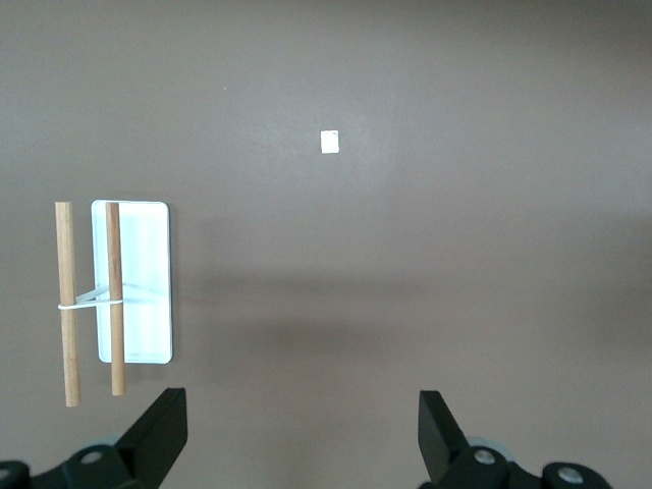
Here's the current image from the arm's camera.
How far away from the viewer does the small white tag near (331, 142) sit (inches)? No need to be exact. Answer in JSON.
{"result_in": 22}
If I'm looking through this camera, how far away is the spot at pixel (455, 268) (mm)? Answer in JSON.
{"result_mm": 585}
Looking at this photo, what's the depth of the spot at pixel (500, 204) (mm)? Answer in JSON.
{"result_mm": 574}
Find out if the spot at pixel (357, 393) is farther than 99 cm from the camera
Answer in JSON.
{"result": false}
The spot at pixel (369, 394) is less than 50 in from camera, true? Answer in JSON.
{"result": true}
